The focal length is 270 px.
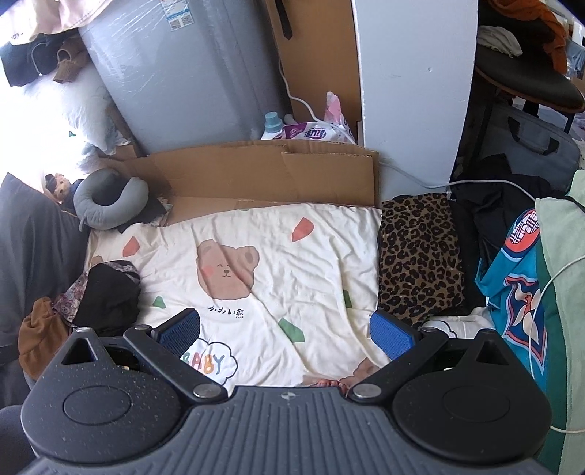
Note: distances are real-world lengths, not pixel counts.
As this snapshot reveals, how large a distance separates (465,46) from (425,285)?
51.2cm

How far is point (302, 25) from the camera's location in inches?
23.88

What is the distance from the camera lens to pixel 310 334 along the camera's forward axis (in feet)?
1.918

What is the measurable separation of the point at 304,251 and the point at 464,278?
1.368 ft

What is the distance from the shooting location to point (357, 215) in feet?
2.364

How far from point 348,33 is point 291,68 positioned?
23.1 centimetres

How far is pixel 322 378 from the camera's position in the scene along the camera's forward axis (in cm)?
52.3

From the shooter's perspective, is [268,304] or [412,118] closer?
[412,118]

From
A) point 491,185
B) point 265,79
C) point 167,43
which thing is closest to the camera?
point 167,43

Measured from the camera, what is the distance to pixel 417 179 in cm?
65.3

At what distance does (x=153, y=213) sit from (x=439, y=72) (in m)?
0.958

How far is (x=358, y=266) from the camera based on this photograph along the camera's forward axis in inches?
25.88

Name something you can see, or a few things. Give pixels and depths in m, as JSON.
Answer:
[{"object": "folded leopard-print garment", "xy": [420, 256], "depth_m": 0.571}, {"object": "teal printed cloth", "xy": [519, 278], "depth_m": 0.377}]

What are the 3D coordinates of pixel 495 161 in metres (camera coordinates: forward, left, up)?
(0.645, -0.655, 0.271)

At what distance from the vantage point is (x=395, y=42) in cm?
36.6

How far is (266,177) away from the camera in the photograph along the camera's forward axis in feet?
2.556

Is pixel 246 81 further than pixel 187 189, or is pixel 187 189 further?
pixel 187 189

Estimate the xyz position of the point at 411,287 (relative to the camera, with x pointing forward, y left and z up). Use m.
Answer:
(0.555, -0.269, -0.090)
